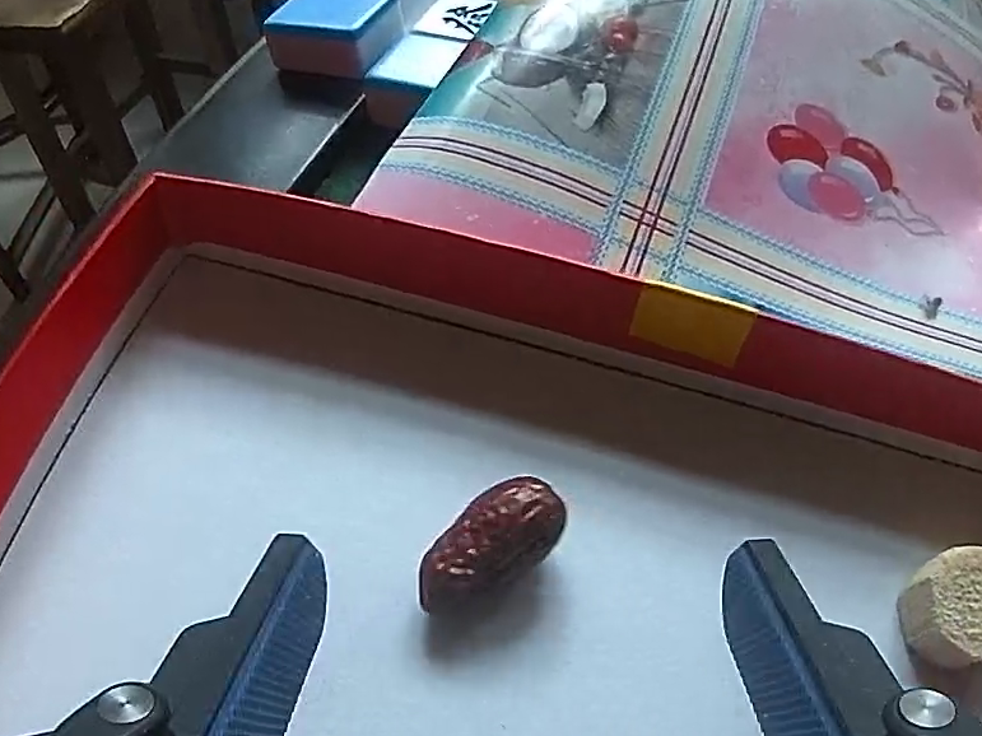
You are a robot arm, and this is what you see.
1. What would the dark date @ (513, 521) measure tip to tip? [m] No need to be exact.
That's around 0.03m.
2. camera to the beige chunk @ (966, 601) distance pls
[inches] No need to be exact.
Somewhere near 5in.
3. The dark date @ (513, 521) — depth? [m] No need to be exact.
The camera is 0.14m from the dark date @ (513, 521).
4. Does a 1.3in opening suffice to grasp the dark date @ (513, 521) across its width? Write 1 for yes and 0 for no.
1
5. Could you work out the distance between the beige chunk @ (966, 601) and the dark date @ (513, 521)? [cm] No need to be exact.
9cm or so.
